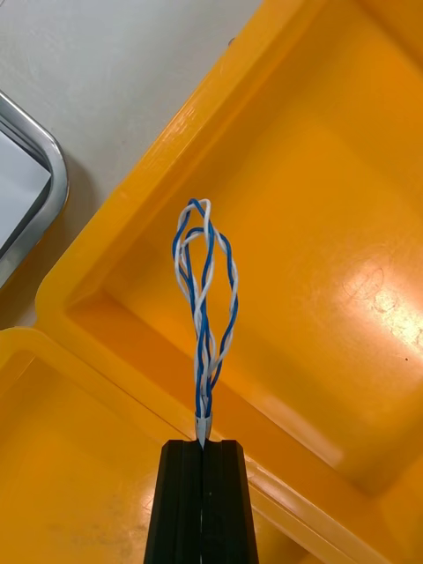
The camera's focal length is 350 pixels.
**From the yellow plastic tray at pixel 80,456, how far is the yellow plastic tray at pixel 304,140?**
0.306 m

